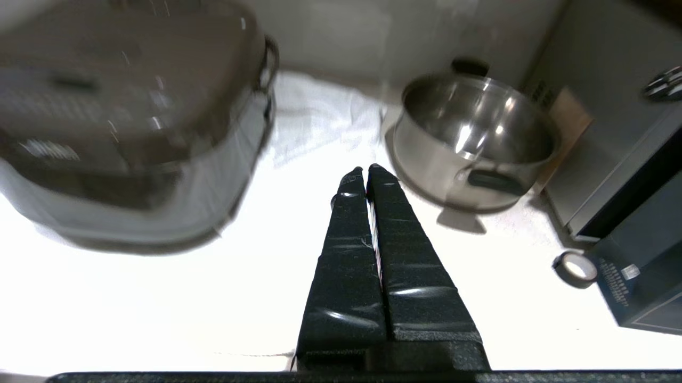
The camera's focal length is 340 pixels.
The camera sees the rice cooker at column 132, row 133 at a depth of 280 millimetres.
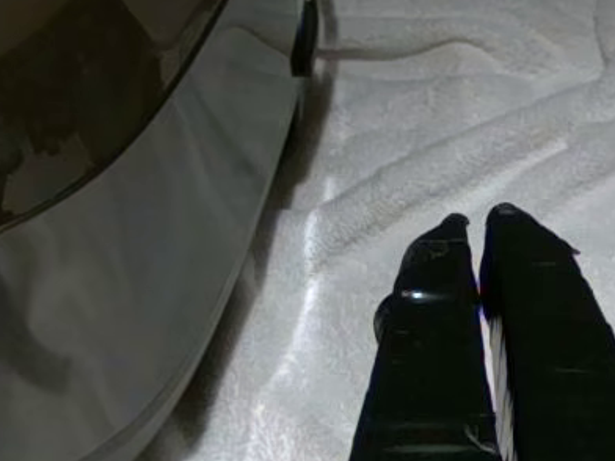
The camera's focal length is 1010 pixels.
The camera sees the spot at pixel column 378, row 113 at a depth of 504 millimetres.
